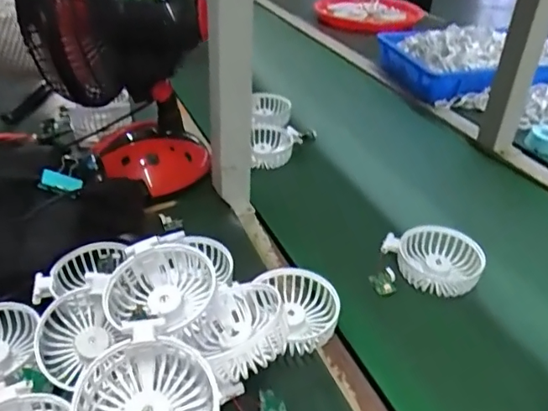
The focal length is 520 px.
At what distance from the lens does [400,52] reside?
1.016 m

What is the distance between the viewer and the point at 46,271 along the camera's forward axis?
52.0cm

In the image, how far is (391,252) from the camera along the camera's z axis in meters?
0.574

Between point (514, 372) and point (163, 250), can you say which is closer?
point (163, 250)

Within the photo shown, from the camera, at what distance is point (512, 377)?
1.851 feet

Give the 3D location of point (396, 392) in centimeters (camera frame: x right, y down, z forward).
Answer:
(14.2, 21.8, 60.6)

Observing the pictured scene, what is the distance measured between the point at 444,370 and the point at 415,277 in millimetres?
116

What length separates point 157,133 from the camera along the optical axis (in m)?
0.697

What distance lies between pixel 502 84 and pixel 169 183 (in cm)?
50.0

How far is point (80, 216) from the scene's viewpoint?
56.6 cm

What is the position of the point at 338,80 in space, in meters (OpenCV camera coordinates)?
(0.141, -0.275, 1.135)

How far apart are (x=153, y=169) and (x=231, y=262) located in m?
0.199

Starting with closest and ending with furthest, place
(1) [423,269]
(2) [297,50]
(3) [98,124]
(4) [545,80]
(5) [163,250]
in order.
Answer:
(5) [163,250] < (1) [423,269] < (3) [98,124] < (4) [545,80] < (2) [297,50]

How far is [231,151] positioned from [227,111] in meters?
0.052

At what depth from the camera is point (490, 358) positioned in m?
0.567

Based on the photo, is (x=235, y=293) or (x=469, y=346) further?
(x=469, y=346)

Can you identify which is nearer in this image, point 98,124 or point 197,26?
point 197,26

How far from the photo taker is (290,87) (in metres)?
1.160

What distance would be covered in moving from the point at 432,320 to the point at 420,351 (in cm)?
4.3

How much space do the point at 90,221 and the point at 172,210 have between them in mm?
115

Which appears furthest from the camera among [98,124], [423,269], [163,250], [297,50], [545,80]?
[297,50]

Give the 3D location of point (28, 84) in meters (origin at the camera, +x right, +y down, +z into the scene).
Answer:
(-0.439, -0.216, 0.908)

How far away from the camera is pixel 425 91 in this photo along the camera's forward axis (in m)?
0.927
